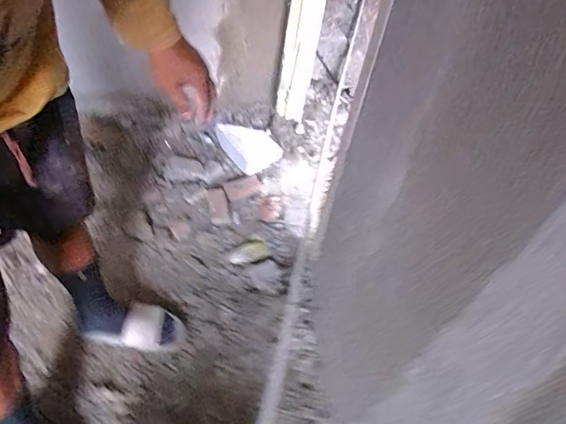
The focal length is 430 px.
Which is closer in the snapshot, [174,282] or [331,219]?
[331,219]

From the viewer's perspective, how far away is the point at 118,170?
4.676 ft

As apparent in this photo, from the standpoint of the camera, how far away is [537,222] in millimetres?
361

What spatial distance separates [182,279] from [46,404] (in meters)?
0.420

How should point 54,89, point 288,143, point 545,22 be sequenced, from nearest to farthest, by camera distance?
point 545,22, point 54,89, point 288,143

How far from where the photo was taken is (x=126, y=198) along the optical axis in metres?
1.340

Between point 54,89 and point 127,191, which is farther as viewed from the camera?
point 127,191

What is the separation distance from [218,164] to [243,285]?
0.508m

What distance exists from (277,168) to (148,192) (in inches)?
17.42

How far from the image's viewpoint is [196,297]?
1.117 meters

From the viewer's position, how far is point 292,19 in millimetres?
1436

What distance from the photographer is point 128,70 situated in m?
1.635

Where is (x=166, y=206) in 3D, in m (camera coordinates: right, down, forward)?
(-0.368, -0.017, 1.338)

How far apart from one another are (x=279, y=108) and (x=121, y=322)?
3.243ft

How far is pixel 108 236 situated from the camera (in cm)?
123.0

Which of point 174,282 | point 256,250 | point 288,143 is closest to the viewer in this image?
point 174,282

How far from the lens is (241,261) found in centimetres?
123.6

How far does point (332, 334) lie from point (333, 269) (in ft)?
0.469

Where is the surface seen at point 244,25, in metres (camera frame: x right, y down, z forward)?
(-0.136, -0.650, 1.501)

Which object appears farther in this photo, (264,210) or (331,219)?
(264,210)

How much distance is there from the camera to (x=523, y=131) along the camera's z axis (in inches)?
14.92

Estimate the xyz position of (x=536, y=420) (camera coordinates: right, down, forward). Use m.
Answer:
(0.197, 0.163, 0.352)

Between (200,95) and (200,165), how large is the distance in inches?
36.12
